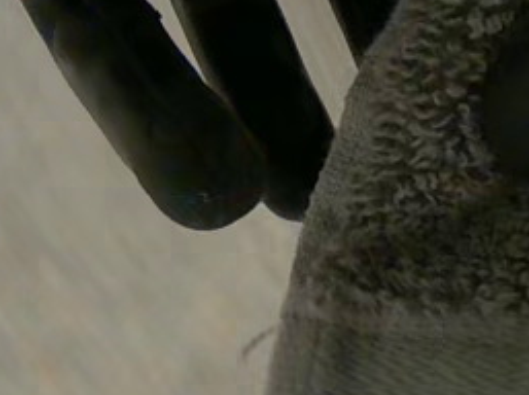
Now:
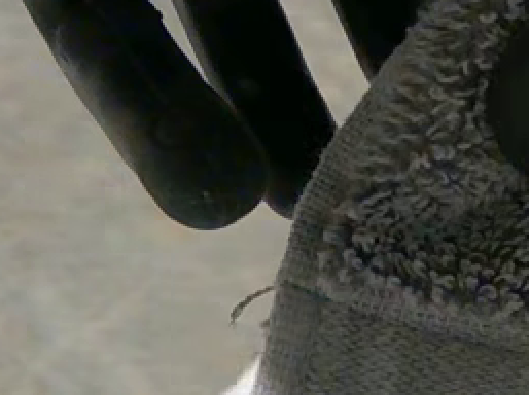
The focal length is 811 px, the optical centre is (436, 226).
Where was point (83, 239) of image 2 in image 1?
out of view
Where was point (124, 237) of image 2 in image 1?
[13, 392]
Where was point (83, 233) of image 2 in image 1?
out of view
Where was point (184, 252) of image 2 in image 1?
out of view
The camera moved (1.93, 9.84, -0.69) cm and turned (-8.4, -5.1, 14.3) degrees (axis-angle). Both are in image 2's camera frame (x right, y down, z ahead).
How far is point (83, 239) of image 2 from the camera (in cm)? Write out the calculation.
Same point in image 1: out of view, so can't triangulate
Depth ~ 67.9 cm
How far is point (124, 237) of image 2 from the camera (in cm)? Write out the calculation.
Same point in image 1: (13, 392)
Lens distortion: small
Corrected for the turn = (13, 392) rotated by (8.4, 5.1, -14.3) degrees = (146, 352)
Disparity in y = 352 - 237 = 115 px
Pixels from centre = 352 - 226 = 126 px
Depth = (focal length * move down - pixels from centre * move ahead) / disparity = (811 * 9.84 - 126 * (-0.69)) / 115 = (7980.24 - (-86.94)) / 115 = 8067.18 / 115 = 70.1 cm
